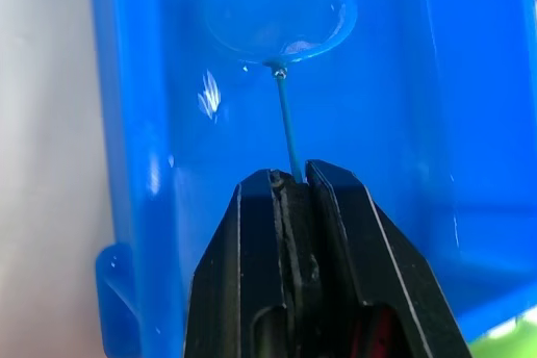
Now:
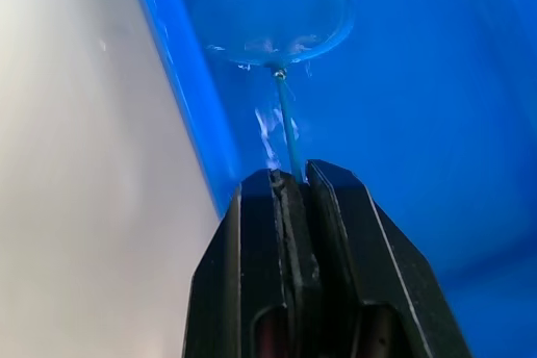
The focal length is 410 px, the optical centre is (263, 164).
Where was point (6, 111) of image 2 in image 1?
out of view
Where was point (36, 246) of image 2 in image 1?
out of view
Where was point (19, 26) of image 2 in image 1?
out of view
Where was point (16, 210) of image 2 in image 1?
out of view
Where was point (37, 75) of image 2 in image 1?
out of view
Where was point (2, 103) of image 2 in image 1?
out of view
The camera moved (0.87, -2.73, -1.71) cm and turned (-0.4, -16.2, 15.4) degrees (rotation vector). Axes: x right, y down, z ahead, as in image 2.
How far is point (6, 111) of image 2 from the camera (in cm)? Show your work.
In image 1: out of view, so can't triangulate
Estimated depth ~ 17.1 cm
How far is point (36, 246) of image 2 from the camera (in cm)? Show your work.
In image 1: out of view, so can't triangulate
Estimated depth ~ 16.8 cm
